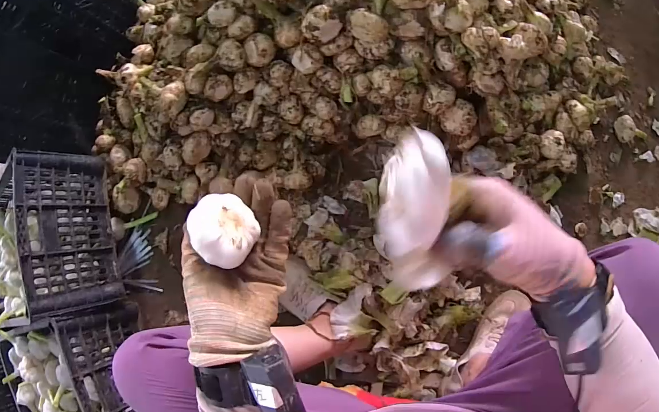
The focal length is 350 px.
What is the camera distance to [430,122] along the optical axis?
0.552 meters

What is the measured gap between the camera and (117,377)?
34.1 centimetres

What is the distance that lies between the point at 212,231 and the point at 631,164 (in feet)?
2.448

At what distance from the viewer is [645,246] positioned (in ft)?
0.768

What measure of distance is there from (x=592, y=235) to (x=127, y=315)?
904 millimetres

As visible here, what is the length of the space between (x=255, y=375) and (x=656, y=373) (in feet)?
1.059

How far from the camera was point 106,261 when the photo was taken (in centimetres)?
57.3

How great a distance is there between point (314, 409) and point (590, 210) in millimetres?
589

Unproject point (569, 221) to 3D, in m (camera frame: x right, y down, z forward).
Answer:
(0.442, 0.021, 0.544)

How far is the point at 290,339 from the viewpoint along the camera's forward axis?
0.505 meters

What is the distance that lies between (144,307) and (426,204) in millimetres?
658

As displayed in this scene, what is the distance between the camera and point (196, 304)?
256 millimetres

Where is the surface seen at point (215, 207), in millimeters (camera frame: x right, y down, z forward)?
(-89, 0, 266)

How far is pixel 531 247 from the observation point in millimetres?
197

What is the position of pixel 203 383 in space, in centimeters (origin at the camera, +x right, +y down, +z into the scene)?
(-10.4, 13.7, 24.2)

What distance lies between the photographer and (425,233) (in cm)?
19.2

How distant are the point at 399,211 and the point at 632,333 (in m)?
0.216

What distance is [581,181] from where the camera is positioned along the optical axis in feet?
1.756
